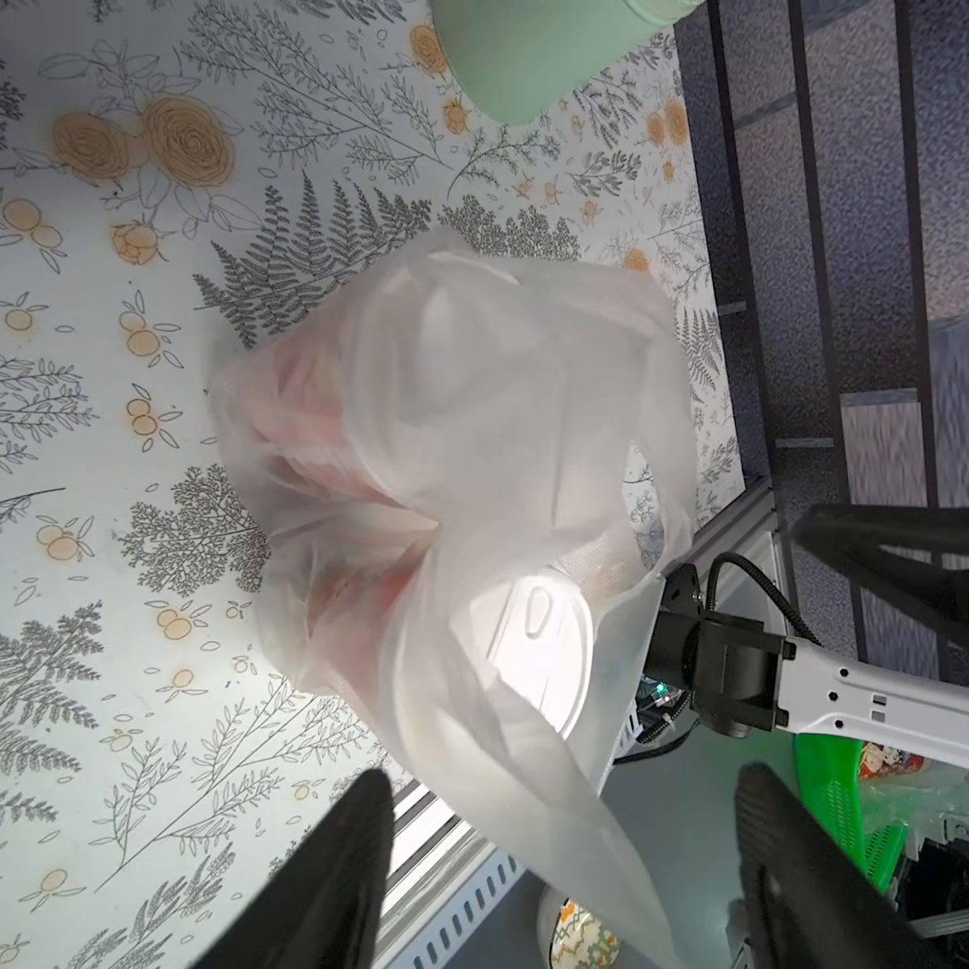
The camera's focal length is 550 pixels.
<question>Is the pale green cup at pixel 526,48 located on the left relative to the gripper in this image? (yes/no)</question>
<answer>Yes.</answer>
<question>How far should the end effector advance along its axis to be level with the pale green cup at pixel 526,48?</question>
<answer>Approx. 14.0 inches.</answer>
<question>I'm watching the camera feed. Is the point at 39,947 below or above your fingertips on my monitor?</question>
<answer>Below.</answer>
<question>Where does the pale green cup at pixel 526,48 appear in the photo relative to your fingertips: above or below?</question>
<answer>Above.</answer>
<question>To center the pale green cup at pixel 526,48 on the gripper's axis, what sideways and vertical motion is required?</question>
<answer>Left 0.8 inches, up 6.3 inches.</answer>
